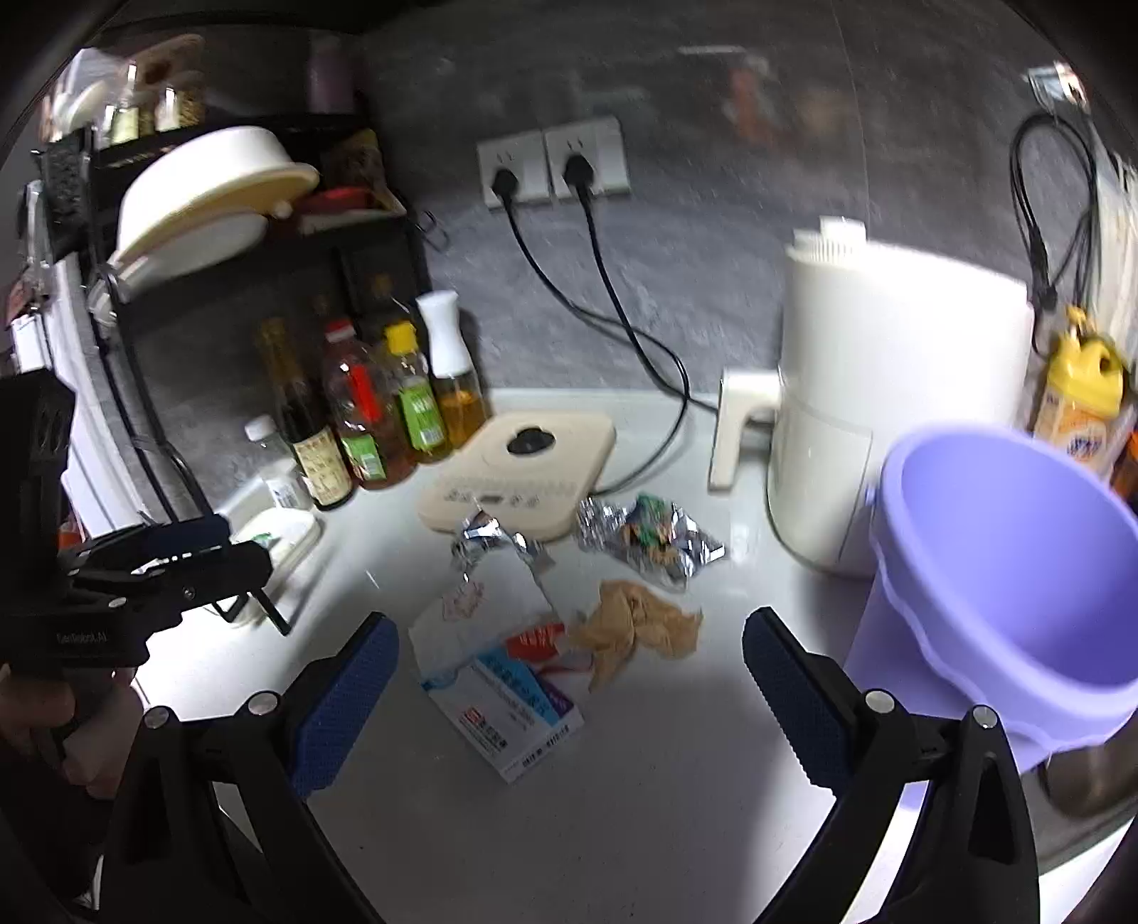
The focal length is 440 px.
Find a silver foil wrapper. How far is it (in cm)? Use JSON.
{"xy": [649, 534], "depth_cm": 33.1}
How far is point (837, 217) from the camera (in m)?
0.33
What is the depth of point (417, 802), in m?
0.21
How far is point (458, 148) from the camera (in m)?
0.41
